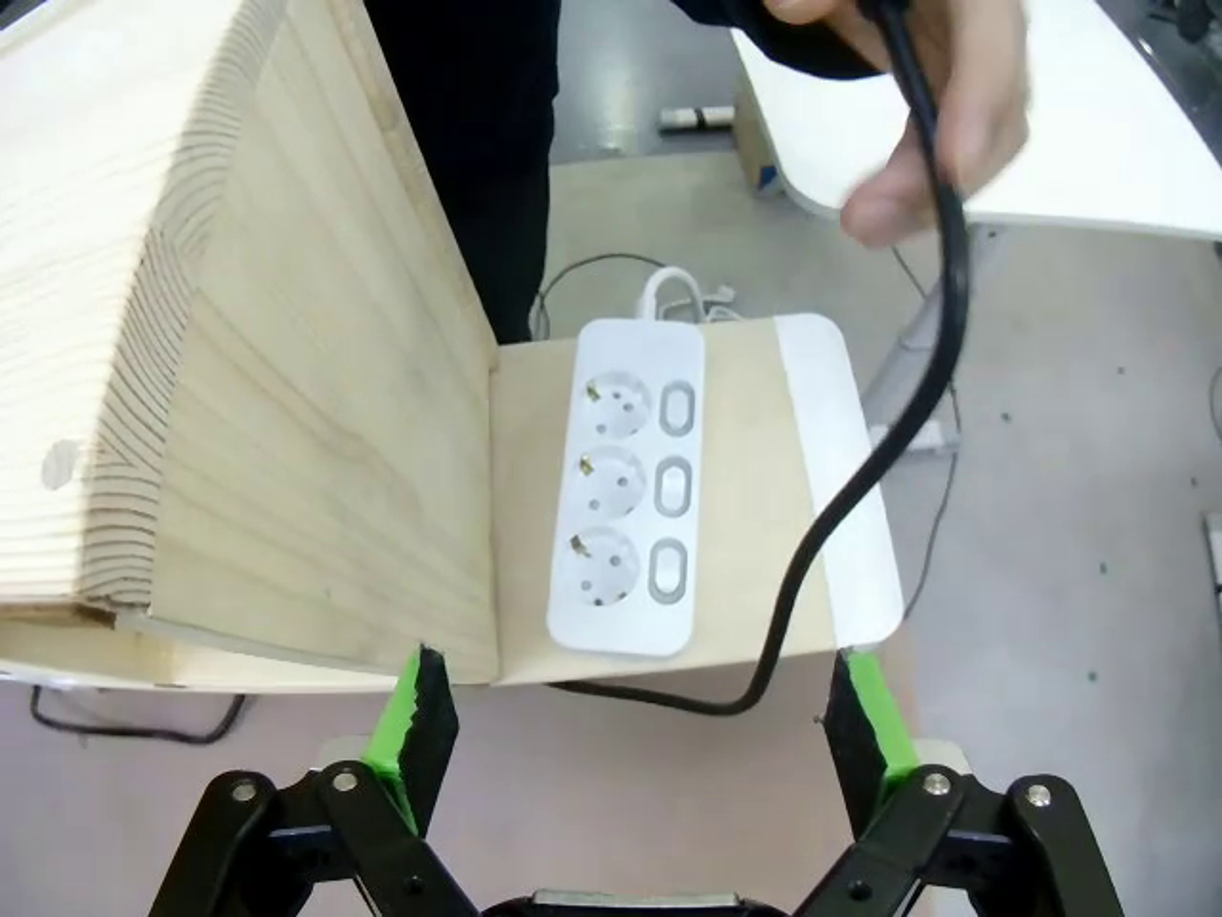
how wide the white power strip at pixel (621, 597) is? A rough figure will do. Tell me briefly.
Edge to edge, the white power strip at pixel (621, 597) spans 0.07 m.
